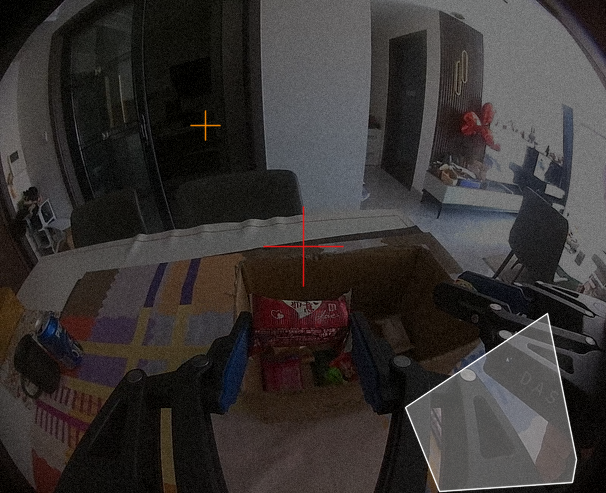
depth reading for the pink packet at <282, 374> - 26.8 cm
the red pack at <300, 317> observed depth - 10.5 cm
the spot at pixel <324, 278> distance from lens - 27.6 cm
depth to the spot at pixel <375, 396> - 6.6 cm
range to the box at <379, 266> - 27.5 cm
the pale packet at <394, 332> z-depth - 29.9 cm
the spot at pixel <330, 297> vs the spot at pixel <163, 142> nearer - The spot at pixel <330, 297>
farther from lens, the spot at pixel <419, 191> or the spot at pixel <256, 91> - The spot at pixel <419, 191>
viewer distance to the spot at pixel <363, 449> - 20.5 cm
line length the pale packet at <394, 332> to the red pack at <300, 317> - 24.8 cm
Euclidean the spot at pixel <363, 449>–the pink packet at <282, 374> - 14.6 cm
